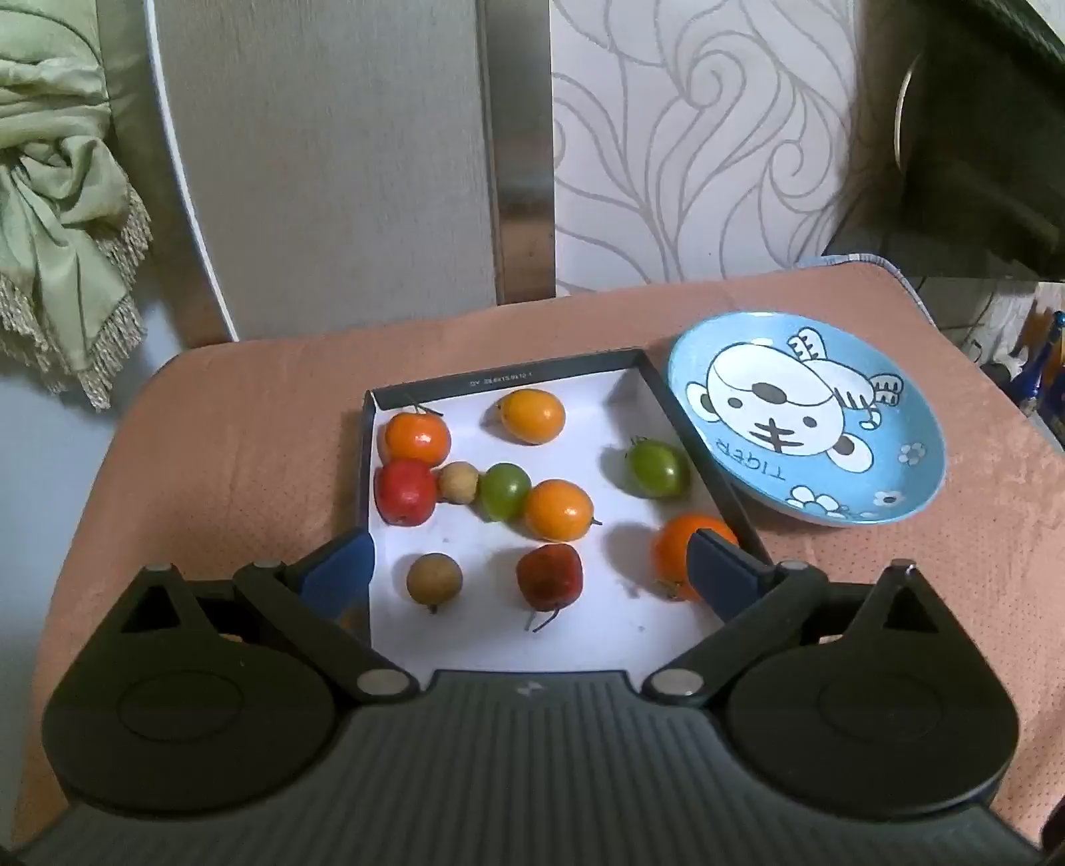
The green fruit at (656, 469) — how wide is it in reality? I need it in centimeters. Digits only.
3.3
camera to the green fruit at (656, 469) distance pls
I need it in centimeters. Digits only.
25.0
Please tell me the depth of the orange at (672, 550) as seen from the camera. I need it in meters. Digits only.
0.202
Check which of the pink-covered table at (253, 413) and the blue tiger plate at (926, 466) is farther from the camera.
pink-covered table
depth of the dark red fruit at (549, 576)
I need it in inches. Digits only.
7.9
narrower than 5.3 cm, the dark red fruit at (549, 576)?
yep
